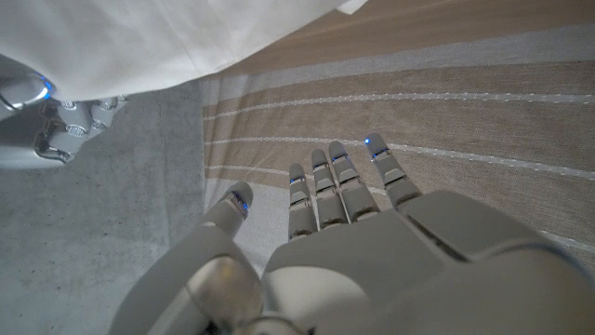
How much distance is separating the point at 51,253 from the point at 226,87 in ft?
2.65

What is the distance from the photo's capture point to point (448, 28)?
36.5 centimetres

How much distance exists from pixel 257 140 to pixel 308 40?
41.1cm

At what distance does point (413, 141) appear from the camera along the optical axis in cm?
47.6

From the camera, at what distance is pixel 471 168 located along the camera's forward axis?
41.8 centimetres

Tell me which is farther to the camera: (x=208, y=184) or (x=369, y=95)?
(x=208, y=184)

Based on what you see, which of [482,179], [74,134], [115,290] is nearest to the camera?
[74,134]

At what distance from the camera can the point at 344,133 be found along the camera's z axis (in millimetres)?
574

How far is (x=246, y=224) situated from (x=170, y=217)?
395 mm

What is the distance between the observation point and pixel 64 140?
0.686 feet

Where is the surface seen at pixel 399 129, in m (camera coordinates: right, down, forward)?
(0.252, -0.094, 0.491)

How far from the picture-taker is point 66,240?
71.6 centimetres

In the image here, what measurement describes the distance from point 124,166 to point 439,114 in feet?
3.47

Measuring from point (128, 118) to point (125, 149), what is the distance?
0.11 meters

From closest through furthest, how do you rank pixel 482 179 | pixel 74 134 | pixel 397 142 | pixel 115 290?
pixel 74 134 < pixel 482 179 < pixel 397 142 < pixel 115 290

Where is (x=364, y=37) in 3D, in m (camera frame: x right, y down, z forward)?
(0.145, -0.250, 0.417)

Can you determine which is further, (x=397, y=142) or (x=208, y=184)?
(x=208, y=184)

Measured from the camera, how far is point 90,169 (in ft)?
2.44

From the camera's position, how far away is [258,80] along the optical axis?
75.5 centimetres

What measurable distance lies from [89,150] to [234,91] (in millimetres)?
549

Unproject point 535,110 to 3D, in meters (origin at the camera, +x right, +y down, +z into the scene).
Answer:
(0.424, -0.101, 0.363)

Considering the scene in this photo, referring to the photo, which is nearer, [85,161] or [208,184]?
[85,161]

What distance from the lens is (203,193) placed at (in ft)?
3.58
